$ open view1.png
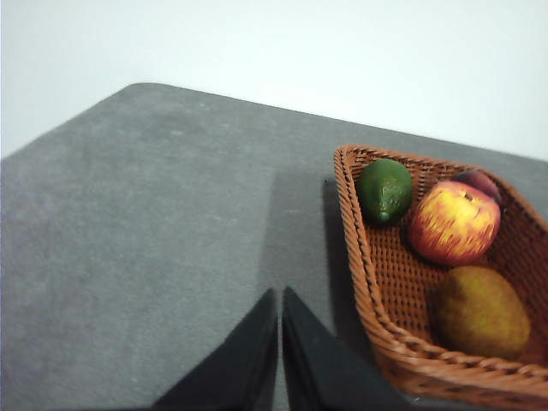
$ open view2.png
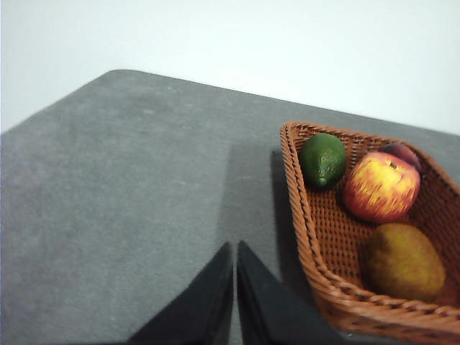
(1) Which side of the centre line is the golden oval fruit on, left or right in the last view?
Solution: right
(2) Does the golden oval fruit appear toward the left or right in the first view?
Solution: right
